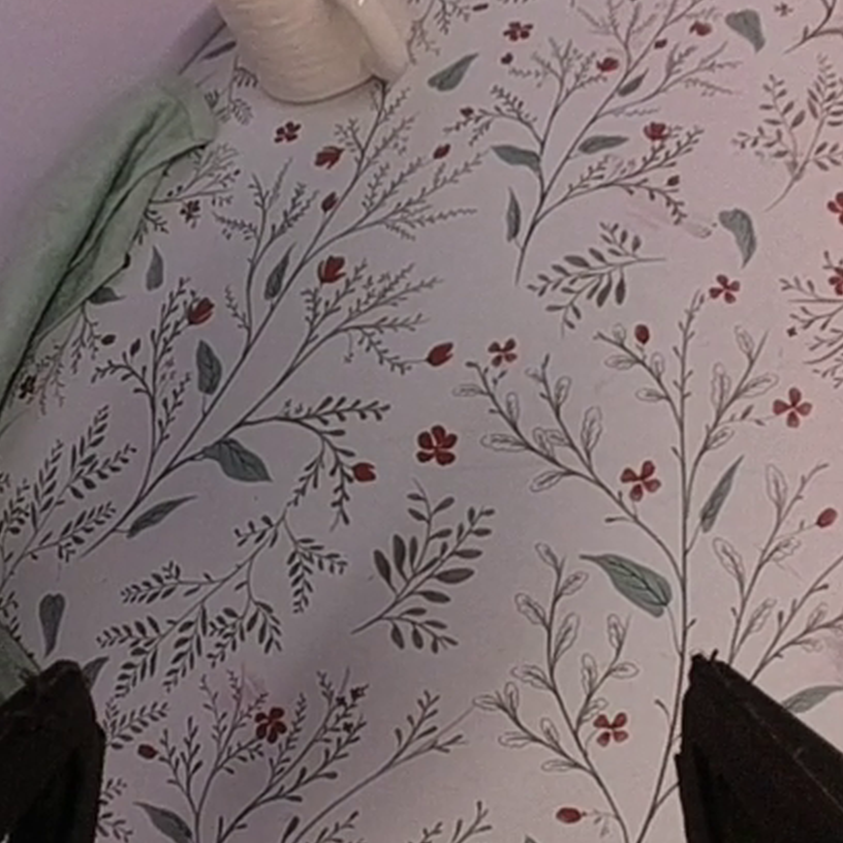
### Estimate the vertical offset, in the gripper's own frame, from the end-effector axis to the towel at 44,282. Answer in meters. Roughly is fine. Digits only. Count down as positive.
0.04

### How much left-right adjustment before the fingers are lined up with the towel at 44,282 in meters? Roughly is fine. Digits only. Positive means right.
-0.20

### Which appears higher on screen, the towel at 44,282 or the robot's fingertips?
the towel at 44,282

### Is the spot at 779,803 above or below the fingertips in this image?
below

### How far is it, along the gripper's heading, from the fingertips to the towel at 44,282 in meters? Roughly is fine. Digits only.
0.29

